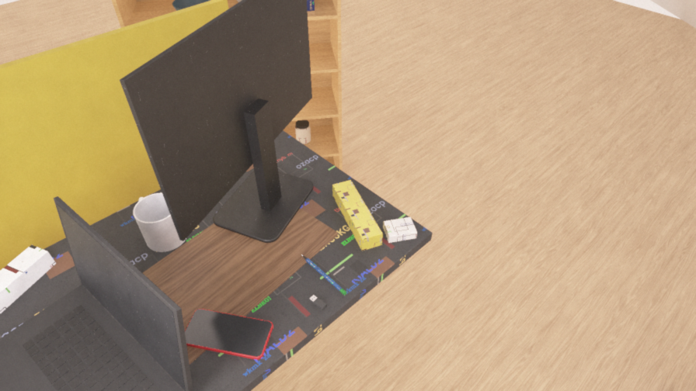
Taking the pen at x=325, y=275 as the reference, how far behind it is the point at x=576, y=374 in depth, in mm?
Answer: 718
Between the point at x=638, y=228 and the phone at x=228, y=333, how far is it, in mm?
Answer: 2087
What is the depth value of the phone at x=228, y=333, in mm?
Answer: 858
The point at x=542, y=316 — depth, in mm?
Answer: 1844
